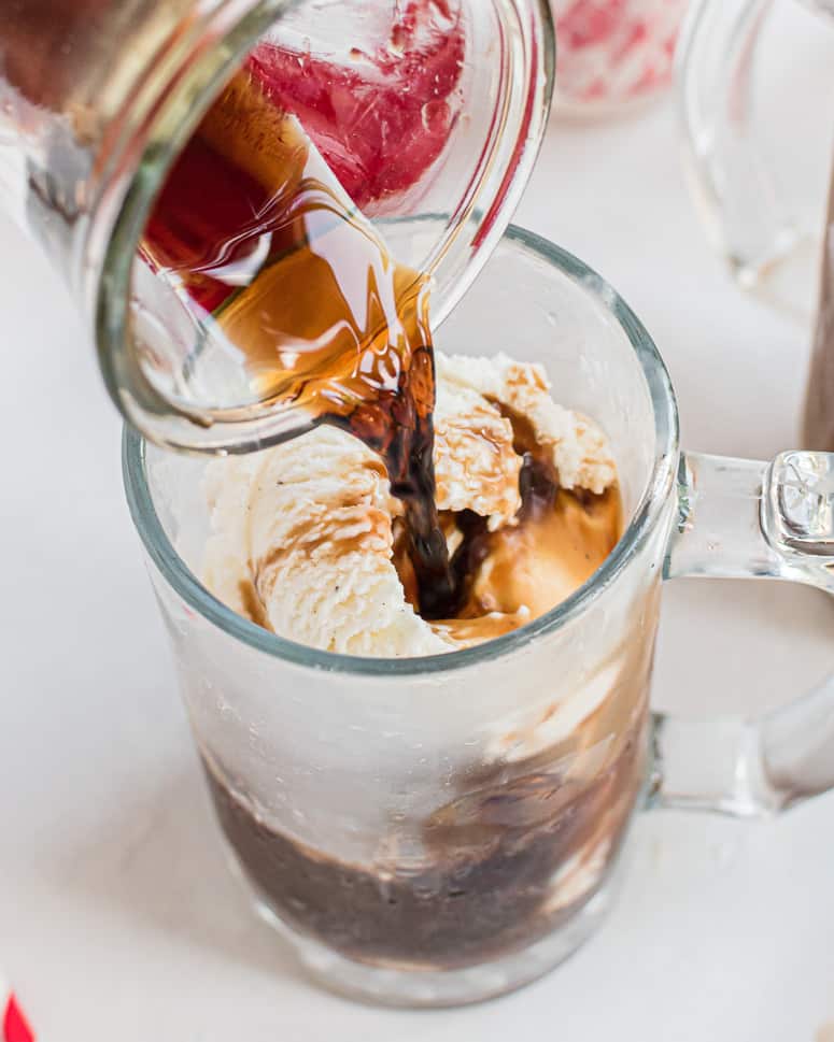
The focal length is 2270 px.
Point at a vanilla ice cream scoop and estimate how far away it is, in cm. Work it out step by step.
Position in the image: (350, 521)
Edges: (208, 585), (608, 450)
Size in pixels = sqrt((608 - 208)^2 + (585 - 450)^2) = 422 px
True size: about 6.7 cm
Distance = focal length * true size / size in pixels = 2270 * 6.7 / 422 = 36.0 cm
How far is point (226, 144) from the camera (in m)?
0.31
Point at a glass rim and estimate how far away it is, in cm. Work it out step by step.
Position in the image: (500, 643)
Edges: (199, 613), (677, 419)
Size in pixels = sqrt((677 - 199)^2 + (613 - 419)^2) = 516 px
True size: about 7.2 cm
Distance = focal length * true size / size in pixels = 2270 * 7.2 / 516 = 31.7 cm
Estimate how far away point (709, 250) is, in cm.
48.1
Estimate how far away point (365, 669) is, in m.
0.31
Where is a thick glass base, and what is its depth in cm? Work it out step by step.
Position in the image: (437, 980)
Edges: (301, 964), (579, 947)
Size in pixels = sqrt((579 - 301)^2 + (964 - 947)^2) = 279 px
True size: about 4.8 cm
Distance = focal length * true size / size in pixels = 2270 * 4.8 / 279 = 39.1 cm
